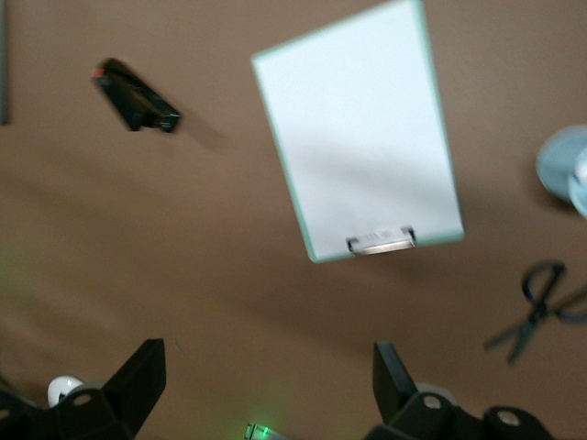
Compute the depth of the clipboard seen at (359, 126) in camera coordinates. I need it in m.
0.479 metres
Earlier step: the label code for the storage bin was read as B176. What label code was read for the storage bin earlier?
The storage bin's label code was B176.
Not the pixel distance, the real one: how far is the brown tabletop seen at (229, 275) from pixel (208, 24)? I need it in m.
0.386 metres
I'm wondering how far the stapler seen at (136, 95) is from the clipboard seen at (359, 126). I need it in m.
0.324 metres
From the camera, how far is the brown tabletop seen at (229, 275)? I need it in m.
0.605 metres
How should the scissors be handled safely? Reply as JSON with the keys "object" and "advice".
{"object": "scissors", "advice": "Grip them by the handles and keep the blades pointed away from people."}
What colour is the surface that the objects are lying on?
Brown
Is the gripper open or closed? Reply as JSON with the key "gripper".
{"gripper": "open"}
